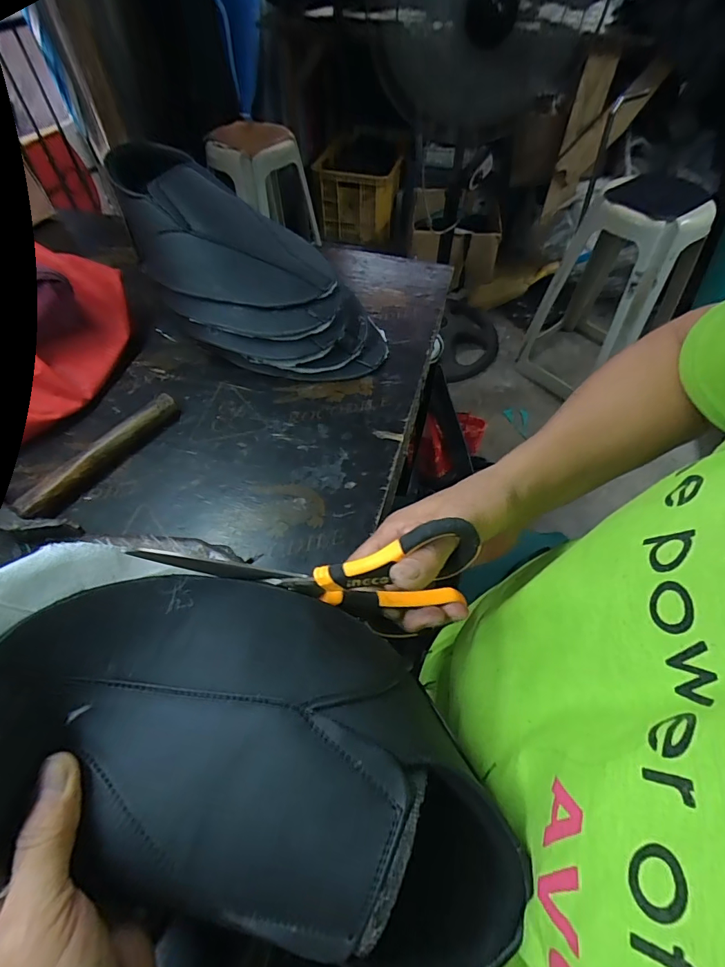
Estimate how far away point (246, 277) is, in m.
0.460
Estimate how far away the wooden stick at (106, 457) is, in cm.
42.4
